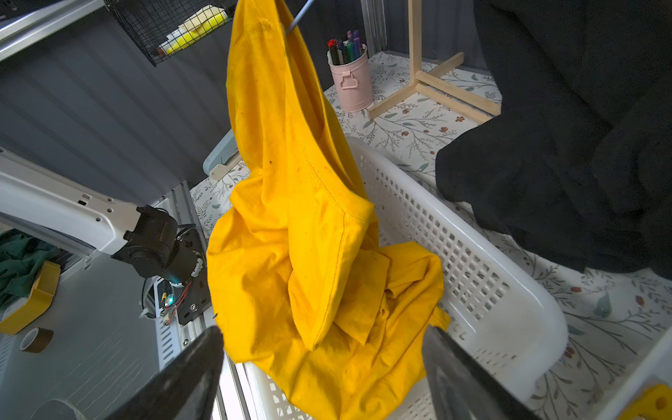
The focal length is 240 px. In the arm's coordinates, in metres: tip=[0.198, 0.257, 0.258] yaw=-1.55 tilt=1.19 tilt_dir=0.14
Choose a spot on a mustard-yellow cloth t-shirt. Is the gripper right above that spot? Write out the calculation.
Mustard-yellow cloth t-shirt: pixel (325, 303)
Spot straight below the gripper: (382, 389)
Error right in the picture ≈ -0.027 m
Error up in the picture ≈ 0.046 m
Picture right, in the arm's axes = (cos(yaw), sin(yaw)) = (cos(-1.55), sin(-1.55)) = (0.021, -1.000)
Picture up, in the arm's axes = (-sin(yaw), cos(yaw)) = (1.000, 0.021)
Move = error right × picture right + error up × picture up = -0.027 × (0.021, -1.000) + 0.046 × (1.000, 0.021) = (0.045, 0.028) m
New position = tip + move = (0.198, 0.257) + (0.045, 0.028) = (0.243, 0.285) m
Distance to move = √(0.045² + 0.028²) = 0.053 m
Lined up (within 0.02 m)? 0.053 ≥ 0.02, so no
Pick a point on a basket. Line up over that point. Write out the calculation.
Basket: pixel (507, 322)
Spot straight below the gripper: (382, 389)
Error right in the picture ≈ 0.128 m
Error up in the picture ≈ 0.046 m
Picture right, in the arm's axes = (cos(yaw), sin(yaw)) = (cos(-1.55), sin(-1.55)) = (0.021, -1.000)
Picture up, in the arm's axes = (-sin(yaw), cos(yaw)) = (1.000, 0.021)
Move = error right × picture right + error up × picture up = 0.128 × (0.021, -1.000) + 0.046 × (1.000, 0.021) = (0.049, -0.127) m
New position = tip + move = (0.198, 0.257) + (0.049, -0.127) = (0.247, 0.130) m
Distance to move = √(0.049² + (-0.127)²) = 0.136 m
Already lined up (within 0.02 m)? 0.136 ≥ 0.02, so no
